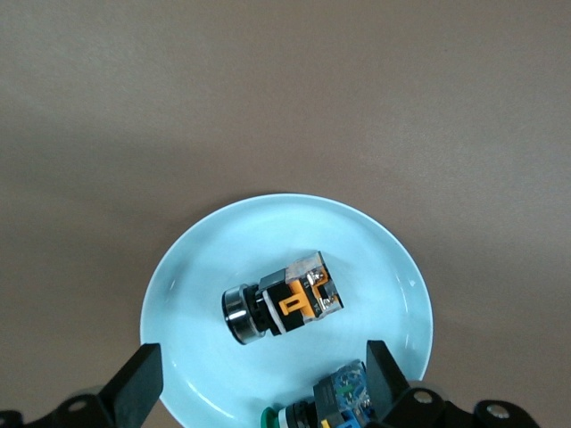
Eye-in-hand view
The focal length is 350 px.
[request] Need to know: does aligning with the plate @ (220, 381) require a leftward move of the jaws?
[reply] Yes.
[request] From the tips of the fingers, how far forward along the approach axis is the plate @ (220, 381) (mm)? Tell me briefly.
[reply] Roughly 73 millimeters ahead of the tips.
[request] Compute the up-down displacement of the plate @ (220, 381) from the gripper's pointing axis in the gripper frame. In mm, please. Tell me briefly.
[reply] Looks like 59 millimeters down.
